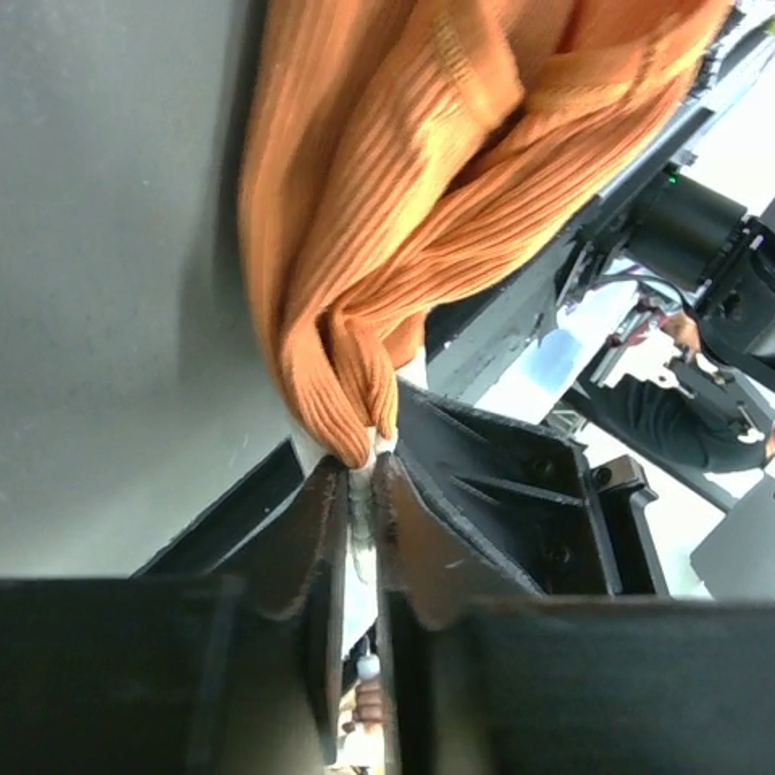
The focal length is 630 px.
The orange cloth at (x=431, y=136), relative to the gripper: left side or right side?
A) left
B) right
B) right

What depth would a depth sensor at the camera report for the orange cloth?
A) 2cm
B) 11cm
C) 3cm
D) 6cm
B) 11cm

